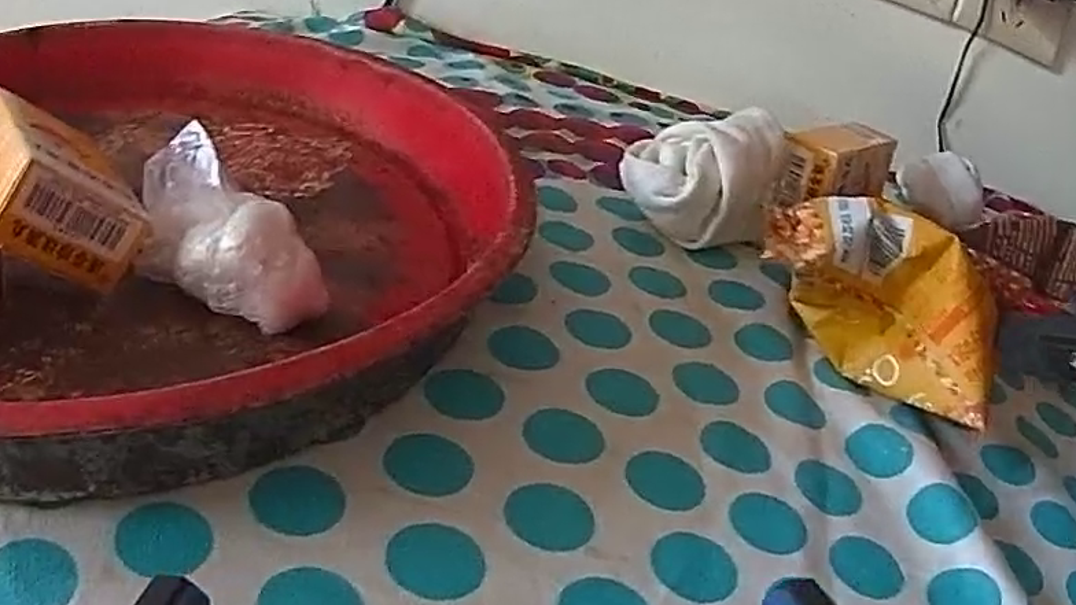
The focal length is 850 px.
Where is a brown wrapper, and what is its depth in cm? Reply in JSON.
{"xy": [1046, 248], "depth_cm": 32.1}
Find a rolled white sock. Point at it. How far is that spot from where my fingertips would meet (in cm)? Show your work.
Where the fingertips would meet: pixel (480, 568), depth ≈ 13.1 cm
Rolled white sock: pixel (704, 170), depth ≈ 33.7 cm
Forward = object depth − fingertip depth = 33.7 − 13.1 = 20.6 cm
Right of the fingertips ≈ 9.3 cm
Down from the fingertips ≈ -10.9 cm
Distance = √(forward² + right² + down²) = √(20.6² + 9.3² + (-10.9)²) = 25.1 cm
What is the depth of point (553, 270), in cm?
32.8
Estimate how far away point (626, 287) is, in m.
0.329
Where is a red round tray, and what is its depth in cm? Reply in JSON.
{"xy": [471, 170], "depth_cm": 33.8}
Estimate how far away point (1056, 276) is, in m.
0.321
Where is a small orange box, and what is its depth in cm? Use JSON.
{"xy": [841, 159], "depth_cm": 37.2}
